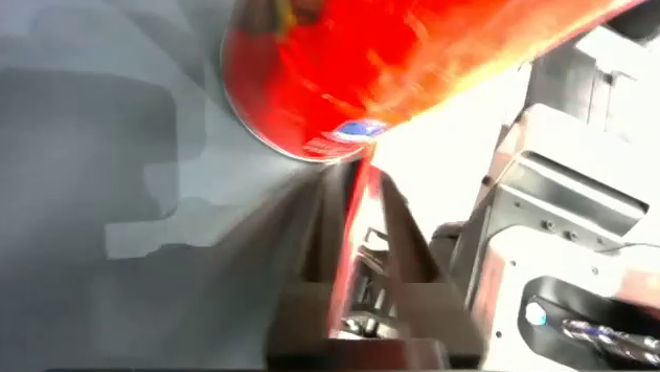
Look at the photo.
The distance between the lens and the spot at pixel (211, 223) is 12 centimetres.
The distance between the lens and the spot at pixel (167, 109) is 12 centimetres.
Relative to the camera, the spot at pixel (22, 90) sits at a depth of 10 centimetres.
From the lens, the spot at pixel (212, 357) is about 11 centimetres away.
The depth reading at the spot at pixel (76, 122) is 11 centimetres.
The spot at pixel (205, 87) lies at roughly 12 centimetres from the camera.
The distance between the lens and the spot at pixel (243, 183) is 12 centimetres.
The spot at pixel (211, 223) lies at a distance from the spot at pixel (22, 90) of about 7 centimetres.
